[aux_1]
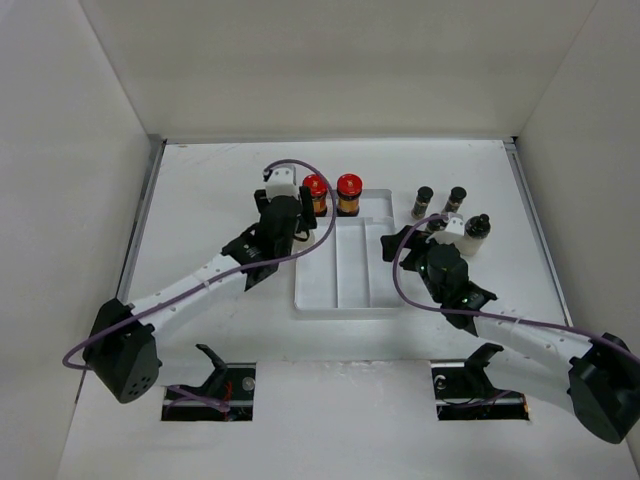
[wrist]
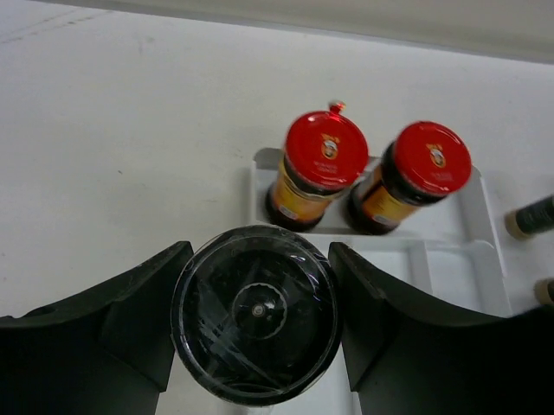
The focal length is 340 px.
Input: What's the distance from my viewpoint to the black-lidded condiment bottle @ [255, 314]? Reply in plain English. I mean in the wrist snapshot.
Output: 4.6 in.
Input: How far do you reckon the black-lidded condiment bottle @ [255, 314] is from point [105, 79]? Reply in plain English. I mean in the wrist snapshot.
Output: Straight line: 15.9 in.
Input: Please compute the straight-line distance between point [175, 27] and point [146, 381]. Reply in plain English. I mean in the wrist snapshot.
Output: Just about 18.7 in.
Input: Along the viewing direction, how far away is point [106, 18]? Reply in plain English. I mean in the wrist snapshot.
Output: About 17.4 in from the camera.
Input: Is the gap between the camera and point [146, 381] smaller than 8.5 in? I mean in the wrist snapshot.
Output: Yes
